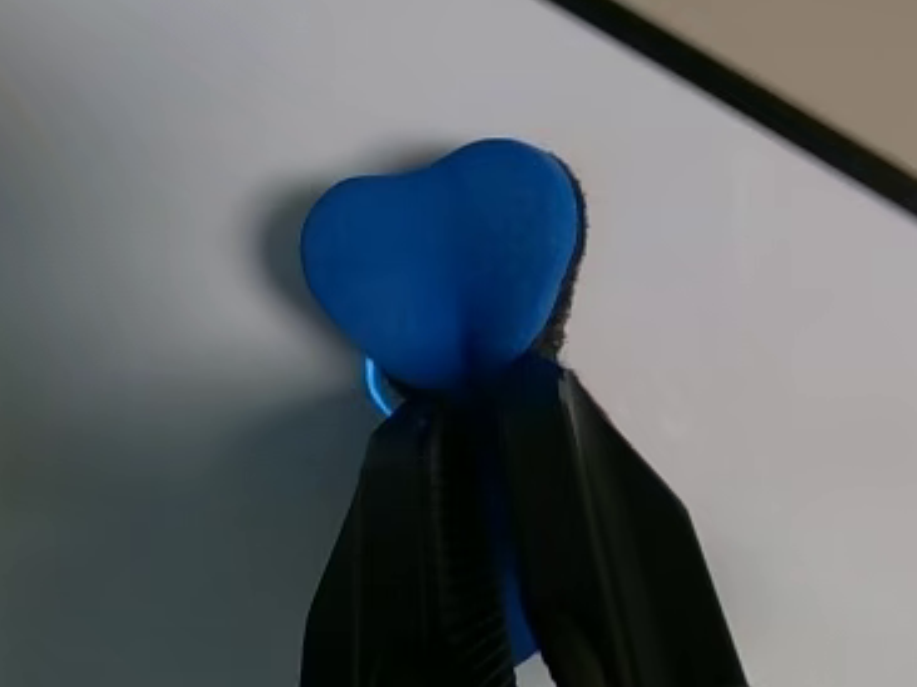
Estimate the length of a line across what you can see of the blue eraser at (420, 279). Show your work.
True size ≈ 3.8 cm
Edges: (324, 313), (585, 223)
Size in pixels = √((585 - 324)² + (313 - 223)²) = 276 px
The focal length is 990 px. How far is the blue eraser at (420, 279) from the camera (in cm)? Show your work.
Depth = focal length × true size / size in pixels = 990 × 3.8 / 276 = 13.6 cm
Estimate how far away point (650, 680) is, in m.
0.08
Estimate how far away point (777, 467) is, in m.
0.18
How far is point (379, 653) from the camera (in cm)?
8.7
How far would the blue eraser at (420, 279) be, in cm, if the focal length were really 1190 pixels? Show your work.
Depth = focal length × true size / size in pixels = 1190 × 3.8 / 276 = 16.4 cm
